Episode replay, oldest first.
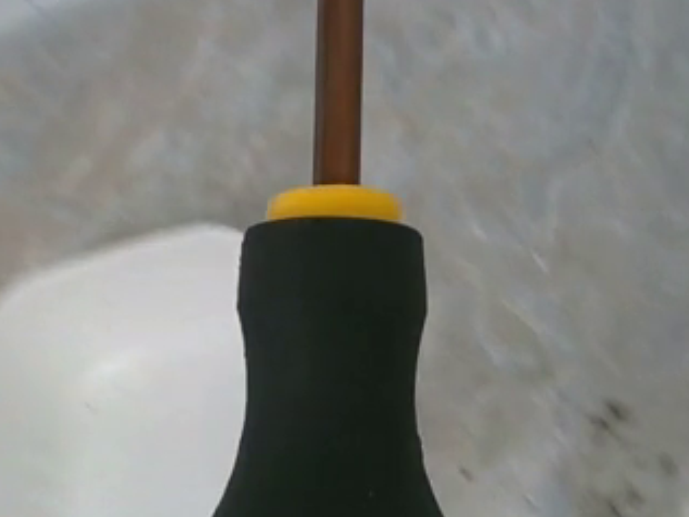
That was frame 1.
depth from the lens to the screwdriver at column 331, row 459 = 7.5 cm.
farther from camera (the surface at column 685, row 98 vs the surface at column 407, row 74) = The surface at column 407, row 74.
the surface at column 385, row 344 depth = 7.8 cm.
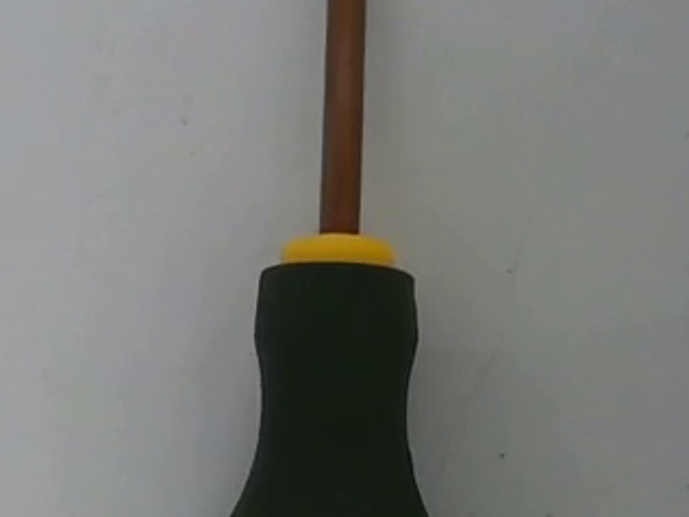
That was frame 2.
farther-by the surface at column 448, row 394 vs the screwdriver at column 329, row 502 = 2.4 cm.
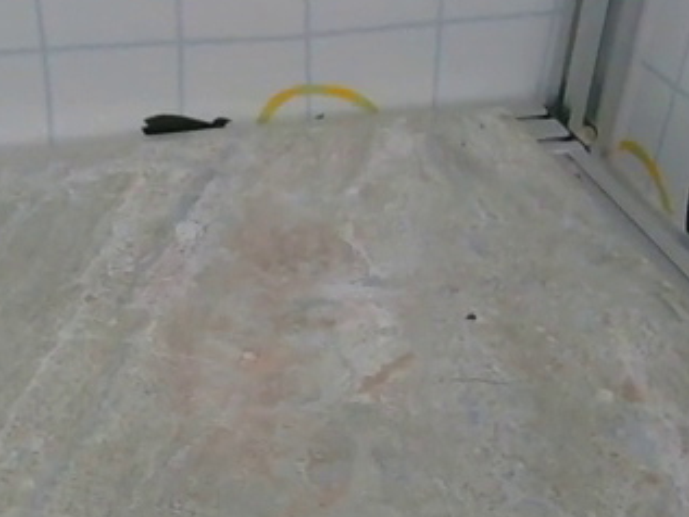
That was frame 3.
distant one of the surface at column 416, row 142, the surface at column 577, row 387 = The surface at column 416, row 142.
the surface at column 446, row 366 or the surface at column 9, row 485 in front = The surface at column 9, row 485.
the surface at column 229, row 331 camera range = 32.4 cm.
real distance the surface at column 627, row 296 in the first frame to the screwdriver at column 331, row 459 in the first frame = 26.4 cm.
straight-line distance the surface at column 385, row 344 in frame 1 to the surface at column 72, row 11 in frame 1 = 57.2 cm.
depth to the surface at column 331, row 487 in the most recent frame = 26.2 cm.
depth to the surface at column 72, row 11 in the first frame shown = 59.0 cm.
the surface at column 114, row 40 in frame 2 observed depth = 11.9 cm.
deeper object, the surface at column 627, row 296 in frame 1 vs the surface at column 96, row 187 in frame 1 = The surface at column 96, row 187 in frame 1.
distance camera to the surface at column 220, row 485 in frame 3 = 26.1 cm.
